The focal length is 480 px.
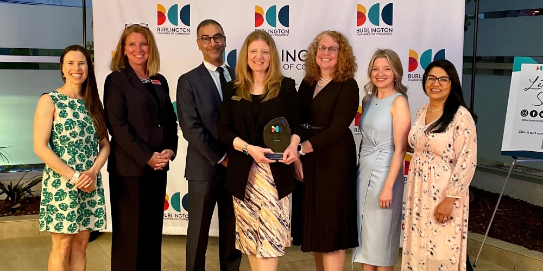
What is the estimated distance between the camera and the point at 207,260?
4.27 metres

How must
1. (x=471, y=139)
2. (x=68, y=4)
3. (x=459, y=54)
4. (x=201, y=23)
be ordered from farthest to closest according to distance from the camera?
(x=68, y=4) > (x=459, y=54) > (x=201, y=23) > (x=471, y=139)

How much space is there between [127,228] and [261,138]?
3.49ft

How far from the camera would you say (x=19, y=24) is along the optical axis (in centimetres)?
615

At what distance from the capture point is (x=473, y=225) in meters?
4.97

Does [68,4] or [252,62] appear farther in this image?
[68,4]

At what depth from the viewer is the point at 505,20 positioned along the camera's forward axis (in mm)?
6137

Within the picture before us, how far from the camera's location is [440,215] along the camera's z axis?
108 inches

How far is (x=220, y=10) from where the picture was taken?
4477mm

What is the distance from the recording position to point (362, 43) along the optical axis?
433 cm

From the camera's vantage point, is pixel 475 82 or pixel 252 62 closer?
pixel 252 62

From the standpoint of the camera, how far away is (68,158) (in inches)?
110

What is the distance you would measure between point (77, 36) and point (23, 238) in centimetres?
289

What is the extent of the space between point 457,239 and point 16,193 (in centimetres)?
483

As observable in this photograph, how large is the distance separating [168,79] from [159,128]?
1.57 metres

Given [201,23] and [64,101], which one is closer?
[64,101]

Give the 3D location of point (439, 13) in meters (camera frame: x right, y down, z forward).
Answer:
(1.46, -1.06, 4.17)

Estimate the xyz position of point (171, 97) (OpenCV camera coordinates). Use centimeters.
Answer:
(-96, -36, 462)

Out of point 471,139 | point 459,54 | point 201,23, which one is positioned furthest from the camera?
point 459,54

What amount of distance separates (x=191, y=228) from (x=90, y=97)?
3.63 ft

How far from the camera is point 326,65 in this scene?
2.97 m

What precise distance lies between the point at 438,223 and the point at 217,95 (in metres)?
1.62

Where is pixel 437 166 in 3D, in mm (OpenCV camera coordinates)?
(956, 179, 2762)
